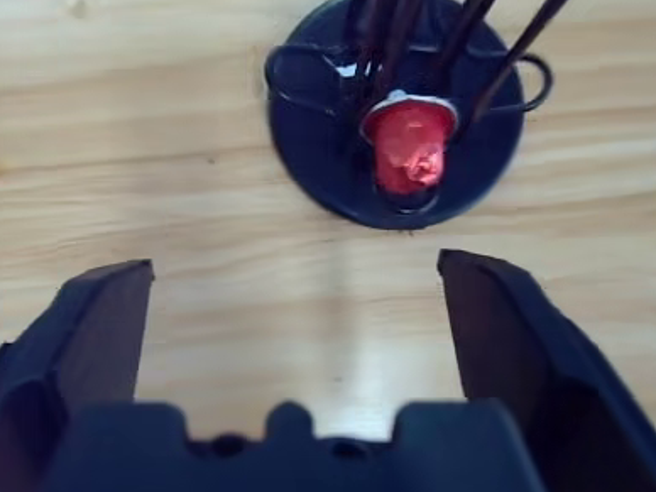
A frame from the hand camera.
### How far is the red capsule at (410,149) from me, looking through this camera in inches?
7.4

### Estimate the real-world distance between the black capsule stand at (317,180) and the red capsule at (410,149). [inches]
1.9

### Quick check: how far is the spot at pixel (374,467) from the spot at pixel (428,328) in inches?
6.7

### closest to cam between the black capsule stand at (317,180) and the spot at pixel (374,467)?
spot at pixel (374,467)

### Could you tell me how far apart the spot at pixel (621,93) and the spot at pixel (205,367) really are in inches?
9.0

